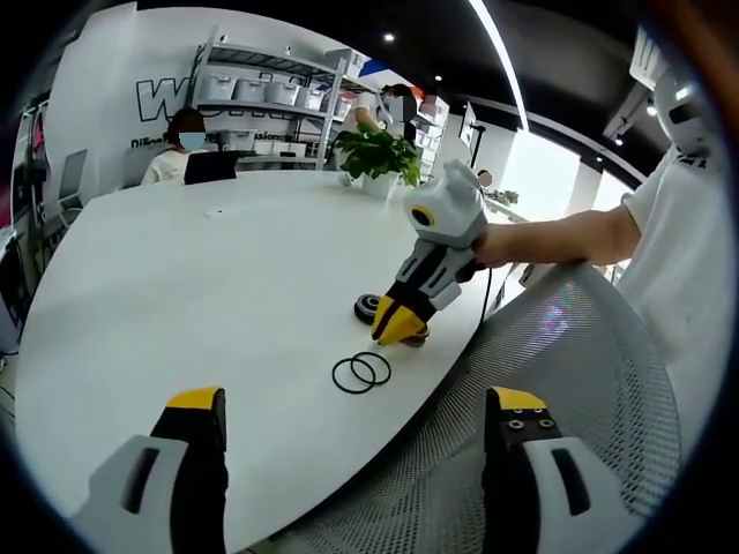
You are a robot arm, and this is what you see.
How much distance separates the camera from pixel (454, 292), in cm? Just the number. 23.1
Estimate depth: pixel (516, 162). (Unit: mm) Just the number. 4227
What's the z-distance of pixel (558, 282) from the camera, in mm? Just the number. 268
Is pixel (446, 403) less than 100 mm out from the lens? Nope.
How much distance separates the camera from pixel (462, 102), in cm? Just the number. 423.0
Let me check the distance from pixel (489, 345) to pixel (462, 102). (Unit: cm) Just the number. 616.6
